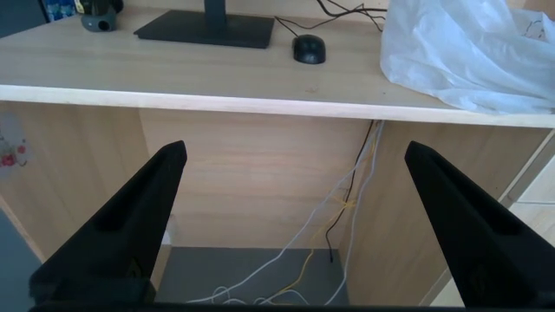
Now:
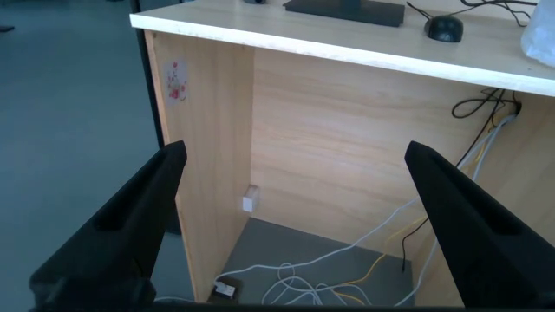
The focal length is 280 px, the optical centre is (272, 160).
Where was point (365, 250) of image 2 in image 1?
[295, 250]
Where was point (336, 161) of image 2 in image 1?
[247, 174]
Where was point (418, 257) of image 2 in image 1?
[343, 245]
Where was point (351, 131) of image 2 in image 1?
[255, 143]
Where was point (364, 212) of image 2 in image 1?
[287, 216]
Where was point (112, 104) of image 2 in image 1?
out of view
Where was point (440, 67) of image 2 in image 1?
[289, 106]
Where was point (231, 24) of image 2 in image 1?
[51, 76]
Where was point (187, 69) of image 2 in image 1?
[23, 126]
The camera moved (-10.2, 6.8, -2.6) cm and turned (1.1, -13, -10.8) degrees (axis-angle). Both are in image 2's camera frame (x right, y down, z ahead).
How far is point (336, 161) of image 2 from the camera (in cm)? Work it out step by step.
Match in image 1: (247, 174)
Lens distortion: small
Without the rotation = (247, 174) rotated by (-1.1, 13, 10.8) degrees = (308, 181)
Shift in x = 308 - 336 = -28 px
Pixels from centre = 308 - 272 = 36 px
Depth = (focal length * move right - pixels from centre * move ahead) / shift = (280 * (-10.2) - 36 * (-2.6)) / (-28) = (-2856 - (-93.6)) / (-28) = -2762.4 / (-28) = 98.7 cm
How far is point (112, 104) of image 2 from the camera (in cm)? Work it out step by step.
Match in image 1: out of view, so can't triangulate
Estimated depth: about 189.4 cm
